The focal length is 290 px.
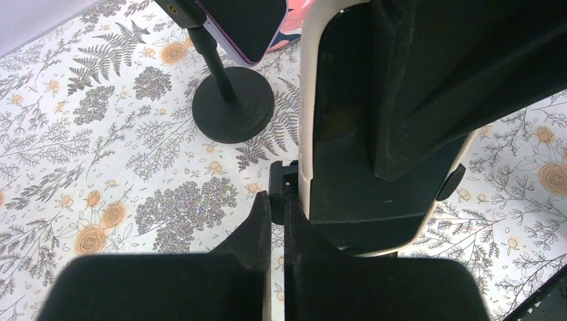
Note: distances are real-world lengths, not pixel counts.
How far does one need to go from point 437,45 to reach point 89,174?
0.433m

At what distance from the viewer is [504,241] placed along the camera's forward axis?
31.0cm

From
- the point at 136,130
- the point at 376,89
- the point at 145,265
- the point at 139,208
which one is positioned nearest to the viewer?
the point at 145,265

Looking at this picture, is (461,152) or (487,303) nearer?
(461,152)

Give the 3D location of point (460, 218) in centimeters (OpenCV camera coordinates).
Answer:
(19.8, 6.2, 32.2)

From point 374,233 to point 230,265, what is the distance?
0.452 ft

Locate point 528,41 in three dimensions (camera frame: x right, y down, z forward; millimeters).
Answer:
(60, -30, 70)

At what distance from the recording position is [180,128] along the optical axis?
1.285ft

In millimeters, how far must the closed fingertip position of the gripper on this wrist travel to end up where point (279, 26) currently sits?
169

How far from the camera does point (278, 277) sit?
0.108 meters

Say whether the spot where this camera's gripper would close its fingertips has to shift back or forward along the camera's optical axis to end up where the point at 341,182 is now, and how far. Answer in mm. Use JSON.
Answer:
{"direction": "back", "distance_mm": 21}

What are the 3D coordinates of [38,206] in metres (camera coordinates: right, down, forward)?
(-0.324, 0.057, 0.373)

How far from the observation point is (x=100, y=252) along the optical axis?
34.6 centimetres

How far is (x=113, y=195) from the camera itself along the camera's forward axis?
0.369 metres

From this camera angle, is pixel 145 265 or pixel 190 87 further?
pixel 190 87

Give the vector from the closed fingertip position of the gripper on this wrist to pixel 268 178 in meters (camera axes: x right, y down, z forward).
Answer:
(-0.018, 0.000, 0.208)

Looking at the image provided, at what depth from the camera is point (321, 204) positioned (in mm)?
138

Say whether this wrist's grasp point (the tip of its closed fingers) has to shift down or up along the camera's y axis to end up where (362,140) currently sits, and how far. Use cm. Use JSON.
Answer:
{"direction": "up", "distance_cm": 2.8}

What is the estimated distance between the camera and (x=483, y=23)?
73mm

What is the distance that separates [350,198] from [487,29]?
0.278 ft

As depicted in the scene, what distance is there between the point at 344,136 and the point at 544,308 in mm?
333

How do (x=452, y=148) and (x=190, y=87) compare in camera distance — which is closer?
(x=452, y=148)

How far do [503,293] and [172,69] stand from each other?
497mm

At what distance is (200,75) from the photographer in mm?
418

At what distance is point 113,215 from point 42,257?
3.82 inches

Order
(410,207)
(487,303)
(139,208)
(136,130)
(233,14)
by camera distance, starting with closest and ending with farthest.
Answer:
1. (410,207)
2. (233,14)
3. (487,303)
4. (139,208)
5. (136,130)

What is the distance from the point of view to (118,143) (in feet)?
1.291
